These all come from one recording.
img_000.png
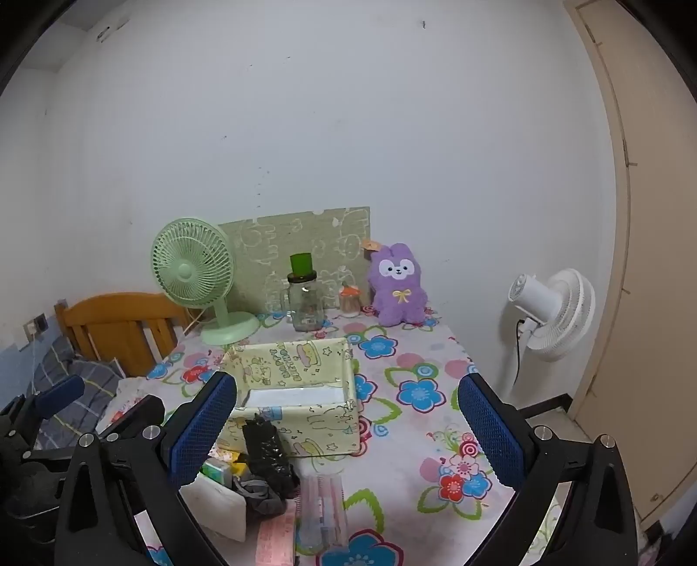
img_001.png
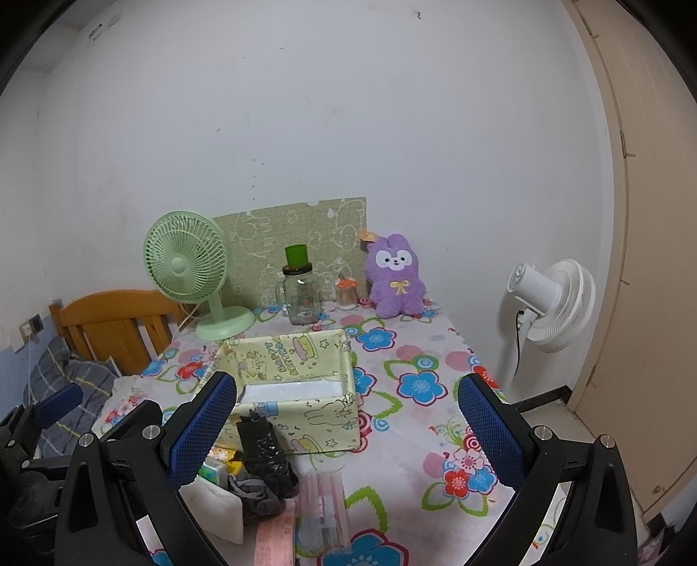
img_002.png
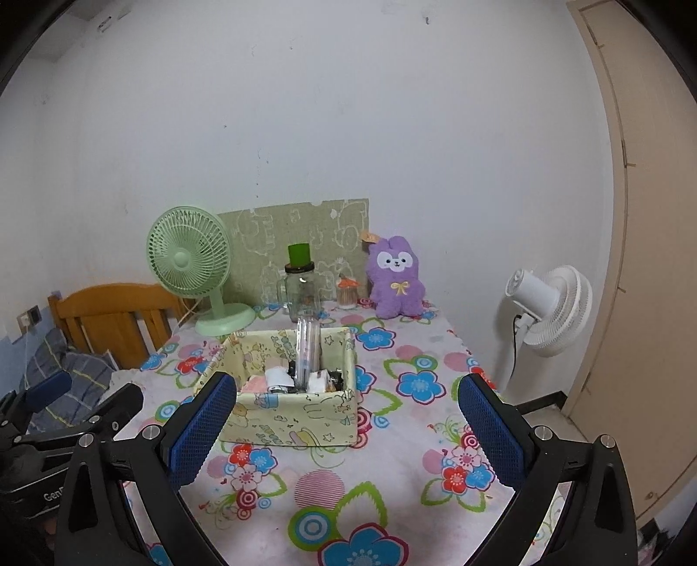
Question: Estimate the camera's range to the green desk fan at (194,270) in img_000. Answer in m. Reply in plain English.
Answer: The range from the camera to the green desk fan at (194,270) in img_000 is 0.510m.

